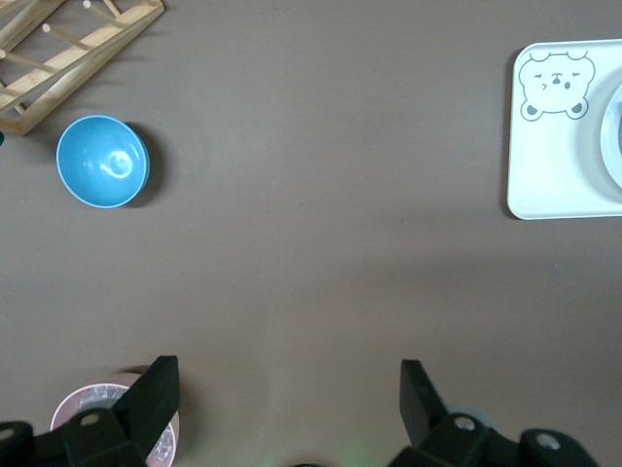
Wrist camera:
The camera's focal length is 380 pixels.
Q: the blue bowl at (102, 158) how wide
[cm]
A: Something like 14 cm.
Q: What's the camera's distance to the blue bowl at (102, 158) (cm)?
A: Approximately 59 cm.
